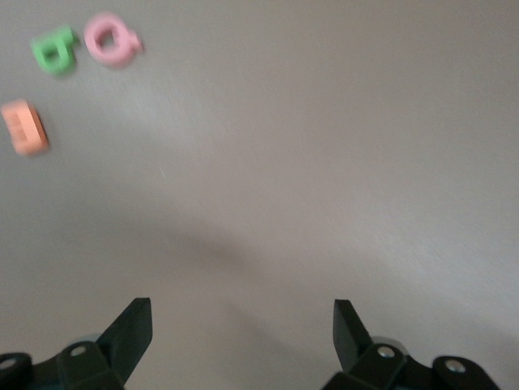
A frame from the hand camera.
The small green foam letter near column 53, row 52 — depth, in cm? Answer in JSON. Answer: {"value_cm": 23.4}
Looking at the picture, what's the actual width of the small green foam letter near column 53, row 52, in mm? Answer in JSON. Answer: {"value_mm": 28}
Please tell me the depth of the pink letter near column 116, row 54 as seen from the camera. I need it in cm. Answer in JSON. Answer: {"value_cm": 23.0}
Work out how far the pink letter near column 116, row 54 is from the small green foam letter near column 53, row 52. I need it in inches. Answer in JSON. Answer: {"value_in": 2.0}
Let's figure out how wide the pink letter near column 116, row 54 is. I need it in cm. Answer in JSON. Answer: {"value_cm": 4.3}
